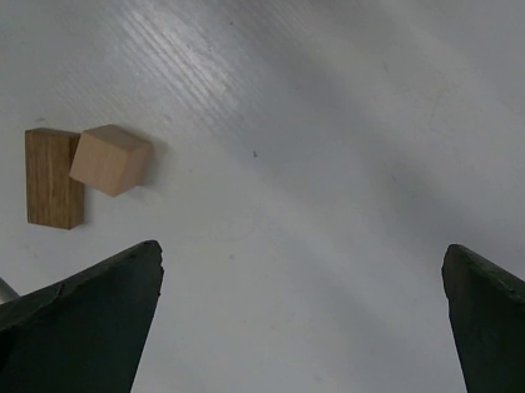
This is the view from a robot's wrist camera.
the tan cube at pixel (x=112, y=158) horizontal side vs hand	left
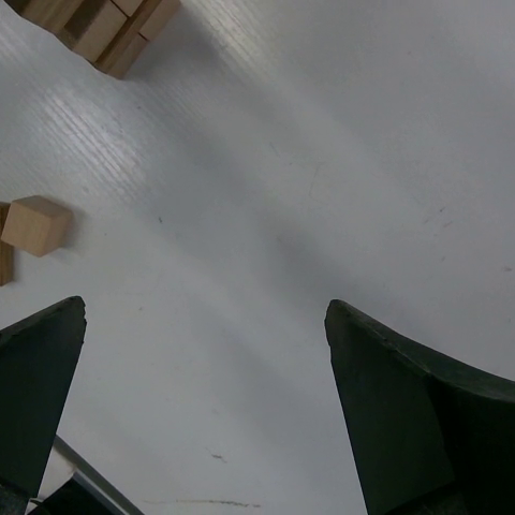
the tan cube at pixel (x=37, y=222) horizontal side vs hand	left
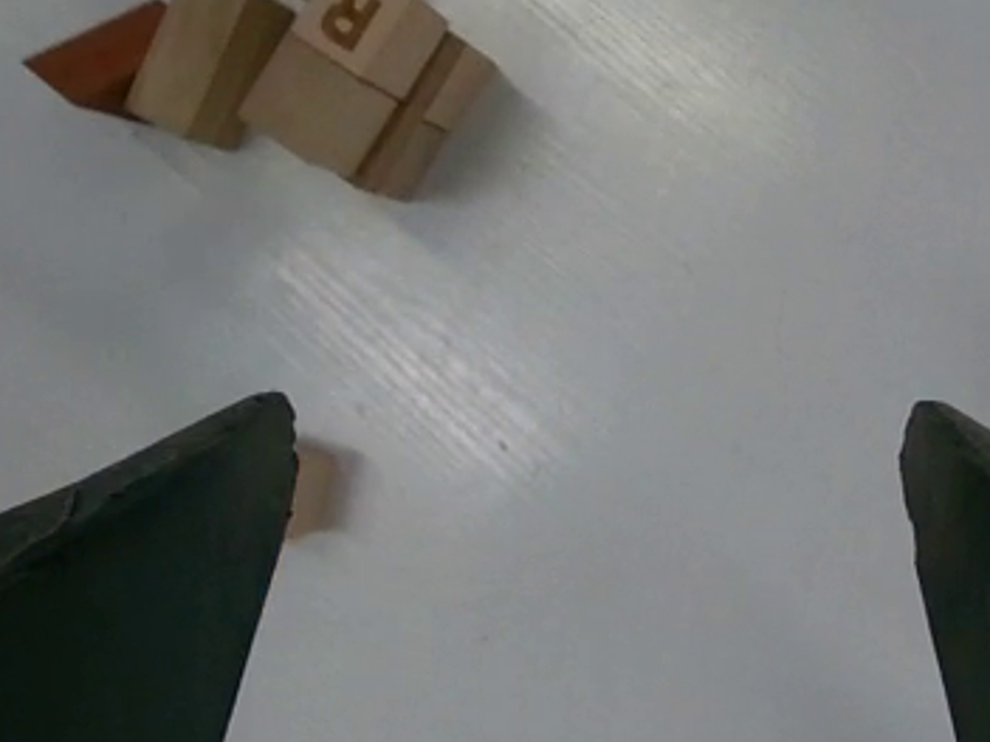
the tan cube at pixel (x=221, y=29) horizontal side vs hand	left
